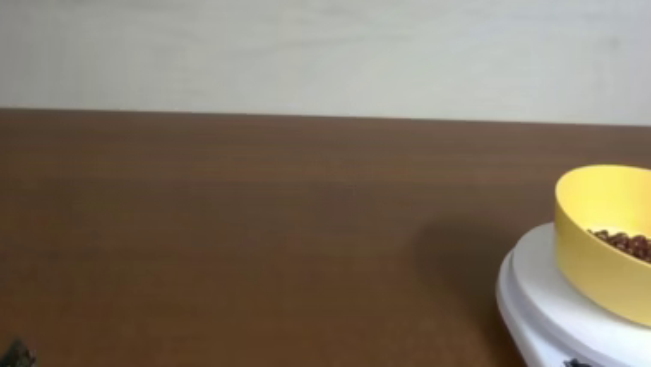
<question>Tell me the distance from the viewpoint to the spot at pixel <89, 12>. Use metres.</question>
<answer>approx. 0.553 m</answer>
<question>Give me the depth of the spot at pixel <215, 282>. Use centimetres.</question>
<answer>approx. 37.0 cm</answer>
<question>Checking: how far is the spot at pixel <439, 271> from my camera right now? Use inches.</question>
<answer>approx. 15.7 in</answer>
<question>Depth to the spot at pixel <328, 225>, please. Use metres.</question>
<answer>approx. 0.442 m</answer>
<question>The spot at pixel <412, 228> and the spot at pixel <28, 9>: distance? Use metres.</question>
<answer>approx. 0.434 m</answer>
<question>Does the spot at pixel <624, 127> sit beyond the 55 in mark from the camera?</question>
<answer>no</answer>
